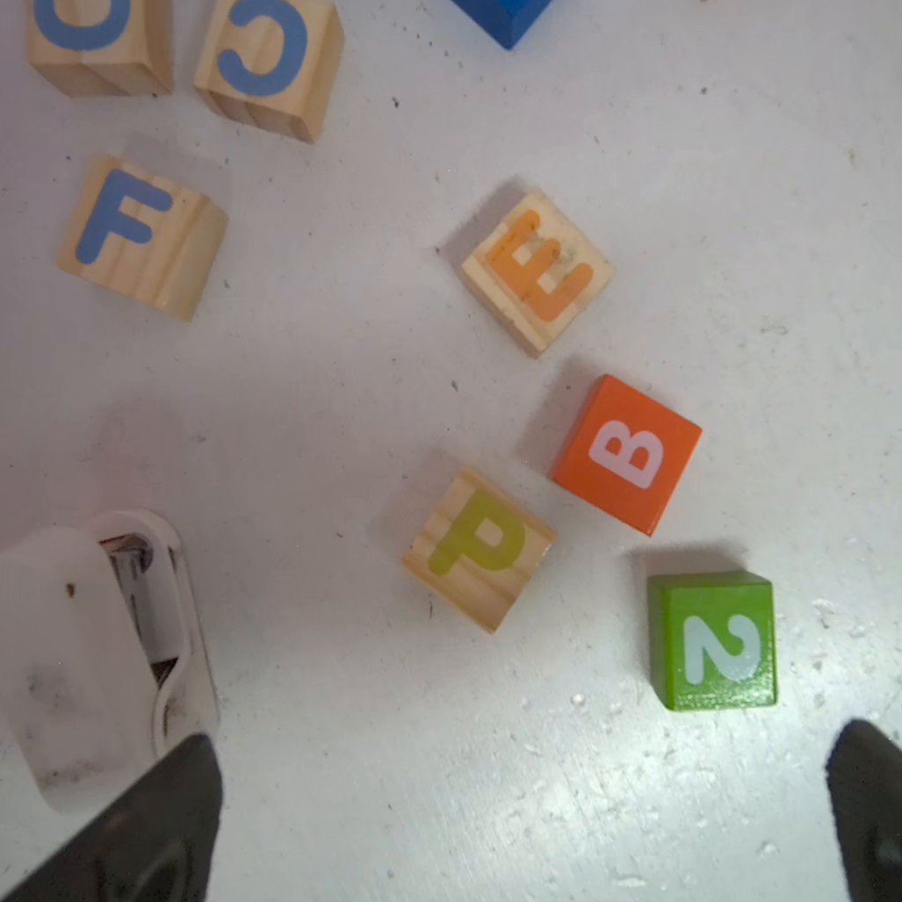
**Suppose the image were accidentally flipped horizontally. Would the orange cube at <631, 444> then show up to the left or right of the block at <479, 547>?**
left

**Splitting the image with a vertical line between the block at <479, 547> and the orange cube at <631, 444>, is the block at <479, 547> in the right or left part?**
left

